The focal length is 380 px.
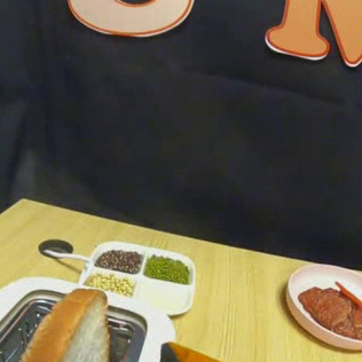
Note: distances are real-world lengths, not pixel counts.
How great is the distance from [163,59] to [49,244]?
1.513 ft

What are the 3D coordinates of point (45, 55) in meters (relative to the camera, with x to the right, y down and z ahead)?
(-0.291, -0.334, 0.773)

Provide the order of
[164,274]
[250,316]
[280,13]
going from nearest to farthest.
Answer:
[250,316]
[164,274]
[280,13]

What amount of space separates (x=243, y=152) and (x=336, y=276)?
32.0cm

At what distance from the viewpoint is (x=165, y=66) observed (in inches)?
28.33

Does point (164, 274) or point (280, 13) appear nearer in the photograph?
point (164, 274)

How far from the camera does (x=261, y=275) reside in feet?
1.959

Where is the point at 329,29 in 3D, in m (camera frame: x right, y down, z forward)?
(0.302, -0.321, 0.622)

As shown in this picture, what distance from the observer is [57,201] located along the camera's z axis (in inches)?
34.63

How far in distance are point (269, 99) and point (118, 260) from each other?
43.9 cm

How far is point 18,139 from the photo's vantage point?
85.4 cm

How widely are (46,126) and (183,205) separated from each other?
37.8cm

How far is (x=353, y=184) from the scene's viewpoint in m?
0.704

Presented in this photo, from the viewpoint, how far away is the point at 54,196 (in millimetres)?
879

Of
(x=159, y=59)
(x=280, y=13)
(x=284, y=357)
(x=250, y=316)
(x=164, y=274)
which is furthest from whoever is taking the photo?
(x=159, y=59)

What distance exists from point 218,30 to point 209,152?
27.8cm

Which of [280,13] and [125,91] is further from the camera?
[125,91]

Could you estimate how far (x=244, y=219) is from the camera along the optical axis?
0.776 meters

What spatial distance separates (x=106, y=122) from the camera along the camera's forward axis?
784 mm

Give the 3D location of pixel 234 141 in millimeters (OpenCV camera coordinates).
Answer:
(108, -88, 735)

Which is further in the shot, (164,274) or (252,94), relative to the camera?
(252,94)

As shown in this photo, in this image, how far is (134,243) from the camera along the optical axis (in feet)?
2.029

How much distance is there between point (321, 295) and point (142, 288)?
0.895 ft
